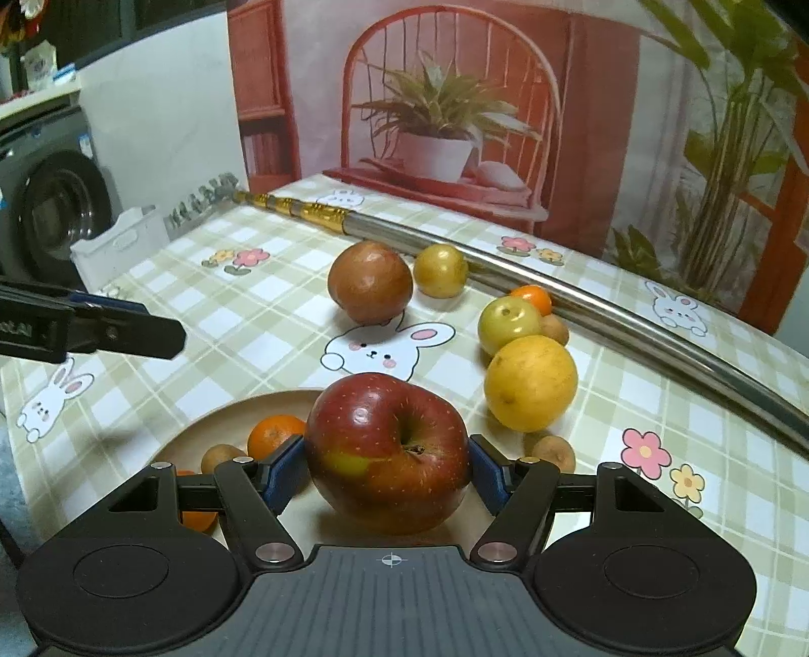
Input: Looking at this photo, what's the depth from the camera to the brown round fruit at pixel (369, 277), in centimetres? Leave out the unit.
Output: 26.9
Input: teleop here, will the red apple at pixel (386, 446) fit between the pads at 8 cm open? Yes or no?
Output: Yes.
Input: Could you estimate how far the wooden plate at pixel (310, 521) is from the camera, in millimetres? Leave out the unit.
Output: 181
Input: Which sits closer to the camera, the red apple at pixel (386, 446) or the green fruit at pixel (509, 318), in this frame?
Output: red apple
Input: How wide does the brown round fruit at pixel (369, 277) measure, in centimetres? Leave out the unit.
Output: 6.4
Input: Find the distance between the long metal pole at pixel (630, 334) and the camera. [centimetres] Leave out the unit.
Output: 26.1
